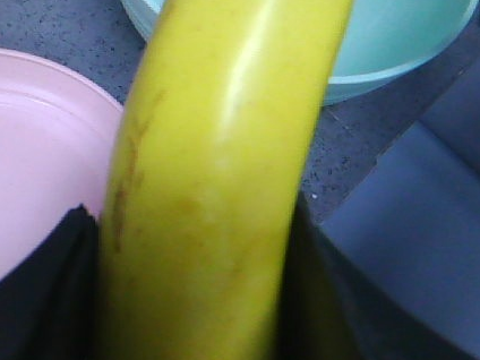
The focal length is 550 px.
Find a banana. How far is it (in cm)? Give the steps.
Position in the image: (225, 99)
Opposite edges: (119, 131), (301, 170)
Apparent size = sqrt((301 - 119)^2 + (170 - 131)^2) = 186 px
Actual size ≈ 3.6 cm
Depth = focal length * actual size / apparent size = 550 * 3.6 / 186 = 10.6 cm
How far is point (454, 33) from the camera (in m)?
0.26
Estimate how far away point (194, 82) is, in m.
0.10
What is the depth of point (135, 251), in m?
0.10
